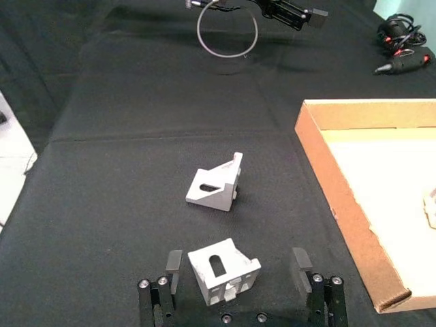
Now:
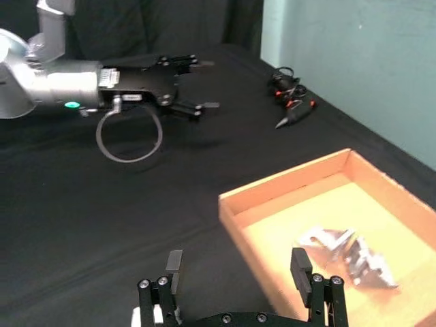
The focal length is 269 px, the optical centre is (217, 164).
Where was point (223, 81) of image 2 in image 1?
[325, 22]
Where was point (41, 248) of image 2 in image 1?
[127, 106]
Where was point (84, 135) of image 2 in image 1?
[180, 36]
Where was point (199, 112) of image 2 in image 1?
[305, 16]
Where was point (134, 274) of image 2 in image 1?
[203, 147]
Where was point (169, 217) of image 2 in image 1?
[245, 115]
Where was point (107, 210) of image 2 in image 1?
[189, 95]
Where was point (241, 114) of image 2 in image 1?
[338, 53]
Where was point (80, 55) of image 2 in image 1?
out of view
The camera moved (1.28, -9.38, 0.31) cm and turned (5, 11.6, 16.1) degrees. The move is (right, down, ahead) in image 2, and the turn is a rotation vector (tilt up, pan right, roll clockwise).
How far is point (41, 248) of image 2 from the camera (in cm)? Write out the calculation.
Match in image 1: (127, 106)
Lens distortion: small
Without the rotation = (127, 106) rotated by (-5, -11.6, -16.1) degrees = (52, 163)
Parallax in y = 163 - 248 = -85 px
Pixels from centre = 163 - 164 = -1 px
Depth = (focal length * move down - pixels from centre * move ahead) / parallax = (269 * (-9.38) - (-1) * 0.31) / (-85) = (-2523.22 - (-0.31)) / (-85) = -2522.91 / (-85) = 29.7 cm
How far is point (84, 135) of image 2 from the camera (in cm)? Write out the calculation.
Match in image 1: (180, 36)
Lens distortion: small
Without the rotation = (180, 36) rotated by (-5, -11.6, -16.1) degrees = (93, 80)
Parallax in y = 80 - 135 = -55 px
Pixels from centre = 80 - 164 = -84 px
Depth = (focal length * move down - pixels from centre * move ahead) / parallax = (269 * (-9.38) - (-84) * 0.31) / (-55) = (-2523.22 - (-26.04)) / (-55) = -2497.18 / (-55) = 45.4 cm
